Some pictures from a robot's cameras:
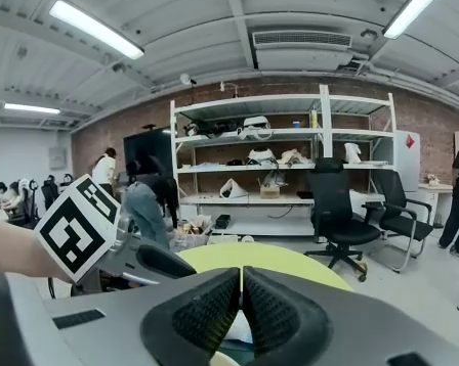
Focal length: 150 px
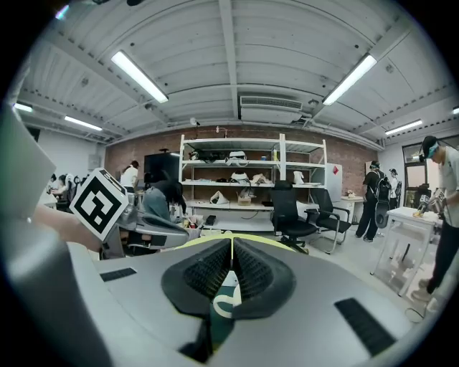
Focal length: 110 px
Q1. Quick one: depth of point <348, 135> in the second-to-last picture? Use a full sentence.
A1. In camera coordinates, point <348, 135> in the second-to-last picture has a depth of 1.76 m.

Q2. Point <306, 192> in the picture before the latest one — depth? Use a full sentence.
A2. The distance from the camera to point <306, 192> in the picture before the latest one is 2.00 m.

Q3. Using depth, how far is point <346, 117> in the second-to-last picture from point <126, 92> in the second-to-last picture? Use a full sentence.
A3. The 3D distance between point <346, 117> in the second-to-last picture and point <126, 92> in the second-to-last picture comes to 4.47 m.

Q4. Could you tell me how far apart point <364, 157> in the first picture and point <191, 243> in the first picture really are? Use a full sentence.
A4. The distance of point <364, 157> in the first picture from point <191, 243> in the first picture is about 2.92 m.

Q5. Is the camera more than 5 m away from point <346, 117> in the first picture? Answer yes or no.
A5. No

